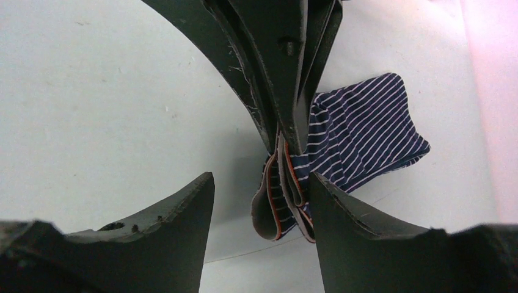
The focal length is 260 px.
left/right shift for the striped cloth seen at (360,131) (mm): right: 94
depth to the striped cloth seen at (360,131) (mm): 246
